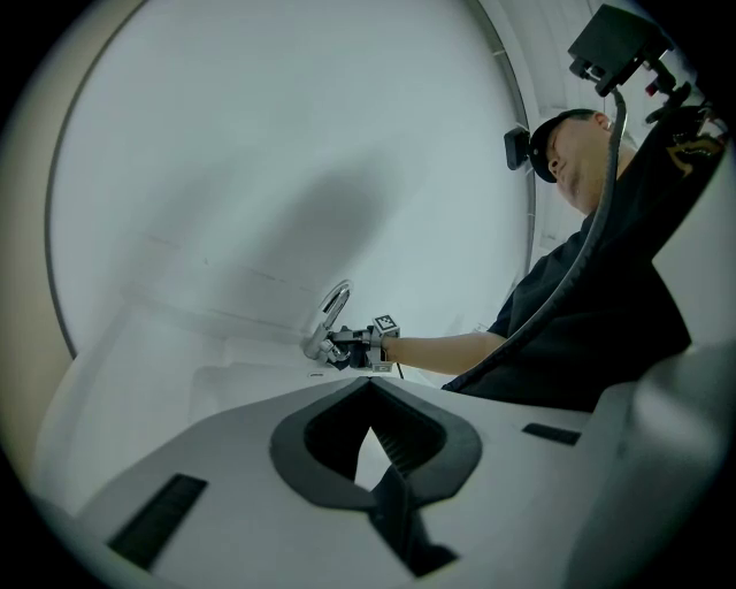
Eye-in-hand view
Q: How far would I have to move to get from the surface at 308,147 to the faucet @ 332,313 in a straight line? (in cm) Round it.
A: 41 cm
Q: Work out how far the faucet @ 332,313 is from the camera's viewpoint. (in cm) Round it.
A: 46 cm
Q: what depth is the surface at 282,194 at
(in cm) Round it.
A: 33 cm
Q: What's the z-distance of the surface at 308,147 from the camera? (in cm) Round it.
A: 31 cm
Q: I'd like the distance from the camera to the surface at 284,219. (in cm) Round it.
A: 35 cm
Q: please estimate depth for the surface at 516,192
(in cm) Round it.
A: 97 cm
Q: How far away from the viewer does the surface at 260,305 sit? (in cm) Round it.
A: 40 cm
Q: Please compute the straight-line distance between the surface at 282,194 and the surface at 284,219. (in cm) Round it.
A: 5 cm
